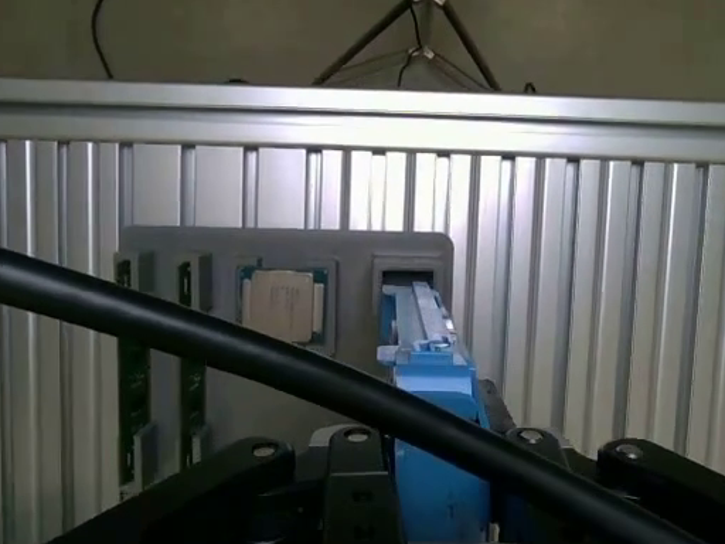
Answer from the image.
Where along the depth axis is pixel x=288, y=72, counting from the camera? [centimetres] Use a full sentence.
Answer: Pixel x=288, y=72 is at a depth of 114.1 centimetres.
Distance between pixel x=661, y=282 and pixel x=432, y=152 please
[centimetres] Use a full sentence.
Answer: The 3D distance between pixel x=661, y=282 and pixel x=432, y=152 comes to 16.5 centimetres.
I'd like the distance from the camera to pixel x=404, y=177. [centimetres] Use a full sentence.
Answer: Pixel x=404, y=177 appears at a camera distance of 34.2 centimetres.
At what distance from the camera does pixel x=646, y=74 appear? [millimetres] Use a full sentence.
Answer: The depth of pixel x=646, y=74 is 1125 millimetres.
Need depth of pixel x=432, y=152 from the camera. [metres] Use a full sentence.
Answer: Pixel x=432, y=152 sits 0.340 metres from the camera.
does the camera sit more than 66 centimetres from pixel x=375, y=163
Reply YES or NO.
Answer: NO
